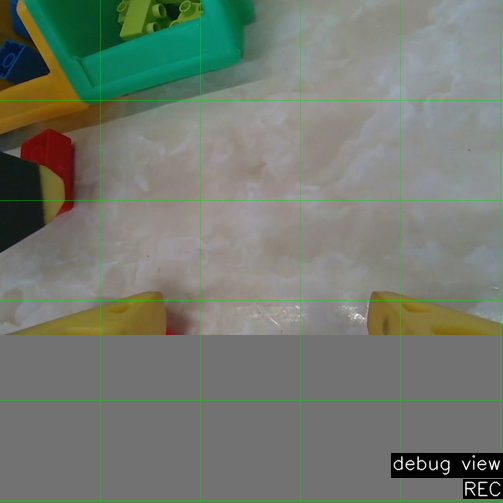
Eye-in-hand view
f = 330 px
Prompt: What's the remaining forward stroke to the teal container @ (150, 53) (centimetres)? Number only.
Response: 14.4

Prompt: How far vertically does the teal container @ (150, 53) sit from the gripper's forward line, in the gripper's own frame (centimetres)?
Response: 5.9 up

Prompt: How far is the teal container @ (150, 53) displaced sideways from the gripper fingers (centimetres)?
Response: 7.0 to the left

